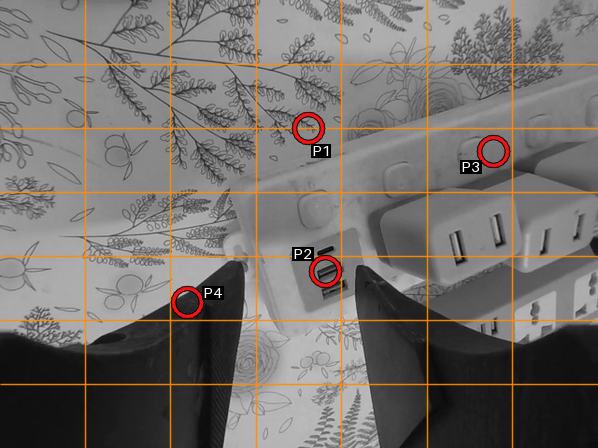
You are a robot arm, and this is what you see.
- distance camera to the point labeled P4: 0.100m
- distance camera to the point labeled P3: 0.181m
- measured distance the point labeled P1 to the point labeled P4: 0.111m
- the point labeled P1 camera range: 0.179m
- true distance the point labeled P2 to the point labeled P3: 0.103m
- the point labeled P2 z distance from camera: 0.172m
